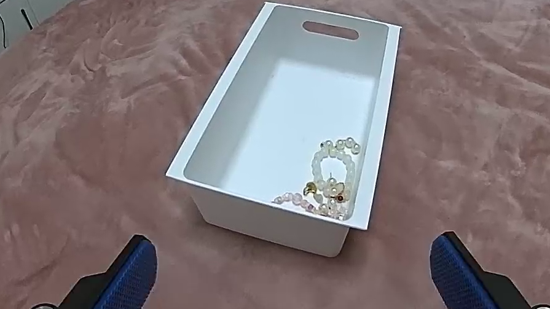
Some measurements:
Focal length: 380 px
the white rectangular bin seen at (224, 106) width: 185 mm
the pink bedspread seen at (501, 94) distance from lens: 493 mm
